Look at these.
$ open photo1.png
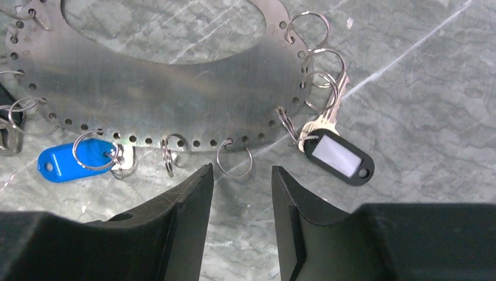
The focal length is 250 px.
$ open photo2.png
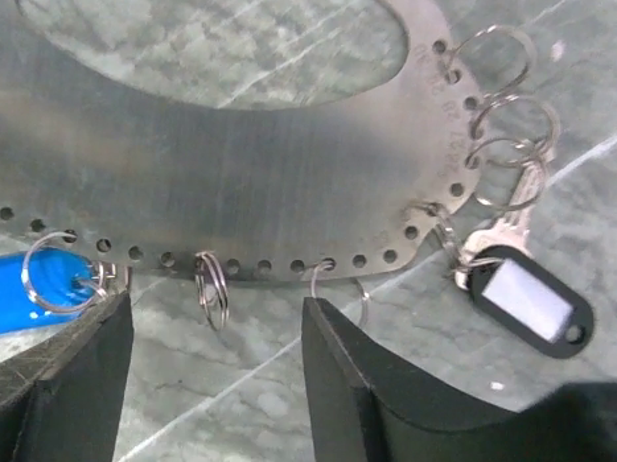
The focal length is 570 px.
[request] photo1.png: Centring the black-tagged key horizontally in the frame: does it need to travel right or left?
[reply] left
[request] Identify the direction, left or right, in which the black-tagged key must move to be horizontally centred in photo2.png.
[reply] left
